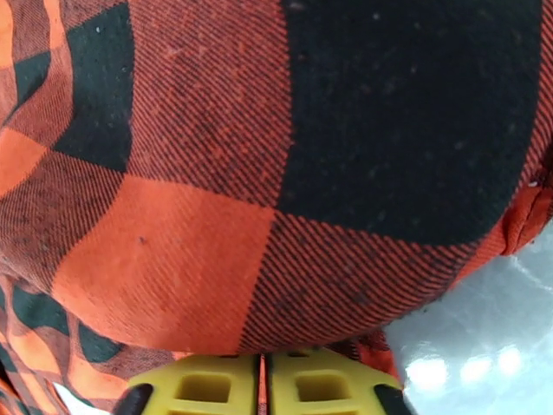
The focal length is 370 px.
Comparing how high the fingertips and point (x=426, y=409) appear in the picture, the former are higher.
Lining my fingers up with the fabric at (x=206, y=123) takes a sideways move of 1 cm to the left.
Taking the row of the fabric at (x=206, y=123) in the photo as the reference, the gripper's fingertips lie below it.
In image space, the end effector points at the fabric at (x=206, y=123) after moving up.
